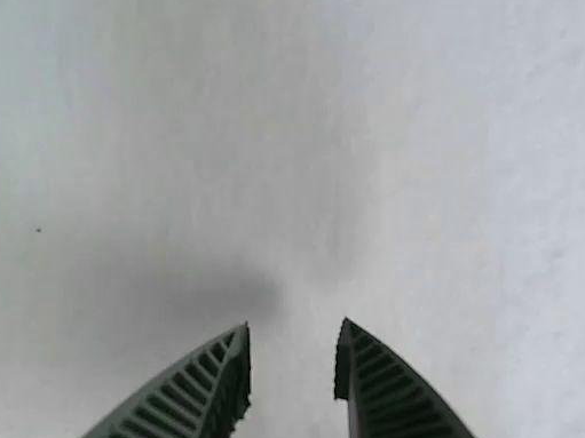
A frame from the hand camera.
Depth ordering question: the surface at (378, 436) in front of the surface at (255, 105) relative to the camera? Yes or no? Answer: yes
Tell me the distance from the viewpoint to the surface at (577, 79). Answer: about 5.5 in
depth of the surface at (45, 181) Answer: about 5.6 in
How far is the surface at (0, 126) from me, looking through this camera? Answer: about 5.6 in
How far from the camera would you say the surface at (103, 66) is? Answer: about 5.6 in
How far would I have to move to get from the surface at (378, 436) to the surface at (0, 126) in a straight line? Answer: about 5.0 in
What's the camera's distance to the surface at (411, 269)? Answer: about 5.6 in
